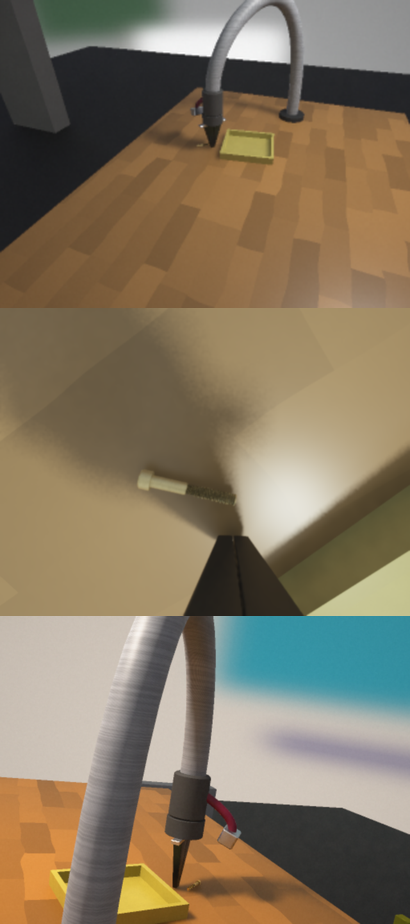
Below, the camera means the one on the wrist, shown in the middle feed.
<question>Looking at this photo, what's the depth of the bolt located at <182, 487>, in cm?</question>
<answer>about 8.9cm</answer>
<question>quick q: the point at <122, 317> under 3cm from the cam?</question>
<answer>nope</answer>
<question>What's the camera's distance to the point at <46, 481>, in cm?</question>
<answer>about 9.6cm</answer>
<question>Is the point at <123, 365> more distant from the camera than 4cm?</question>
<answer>yep</answer>
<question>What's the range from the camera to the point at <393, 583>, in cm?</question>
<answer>about 10.6cm</answer>
